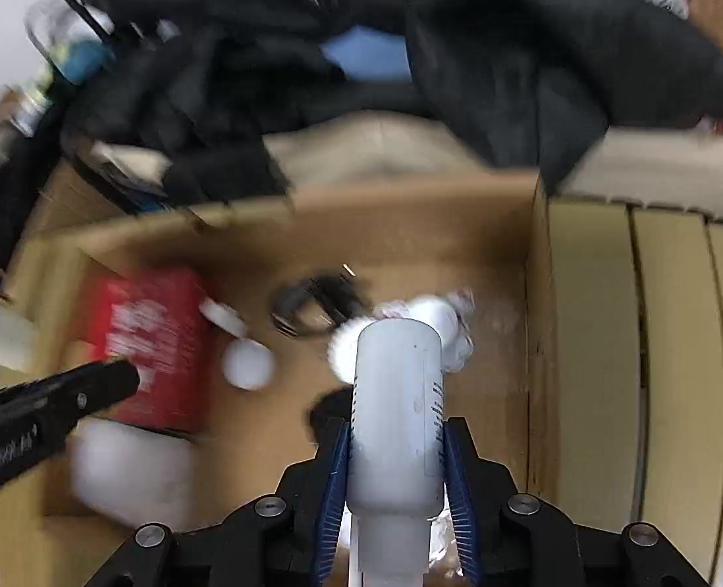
Tell me which of the spot at pixel (629,175) and the spot at pixel (73,241) sits nearer to the lens. spot at pixel (629,175)
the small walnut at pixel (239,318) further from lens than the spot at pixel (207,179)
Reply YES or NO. no small walnut in view
whether the spot at pixel (598,194) is farther from the viewer than the spot at pixel (172,567)
Reply YES or NO. YES
Give the pixel coordinates of a white pump bottle. (397,412)
